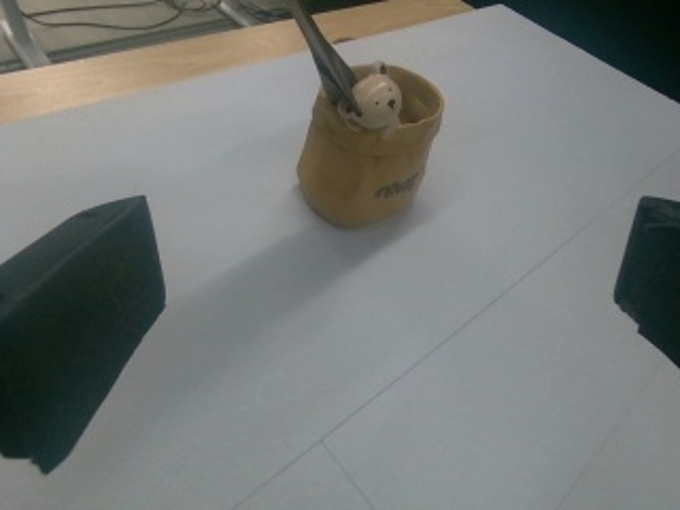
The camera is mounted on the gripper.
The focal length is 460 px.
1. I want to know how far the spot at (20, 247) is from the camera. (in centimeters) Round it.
26
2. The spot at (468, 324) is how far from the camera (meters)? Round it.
0.27
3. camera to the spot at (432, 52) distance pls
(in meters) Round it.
0.49
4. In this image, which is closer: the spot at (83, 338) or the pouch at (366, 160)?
spot at (83, 338)
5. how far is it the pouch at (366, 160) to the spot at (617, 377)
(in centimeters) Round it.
19
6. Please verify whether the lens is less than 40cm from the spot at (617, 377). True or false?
true
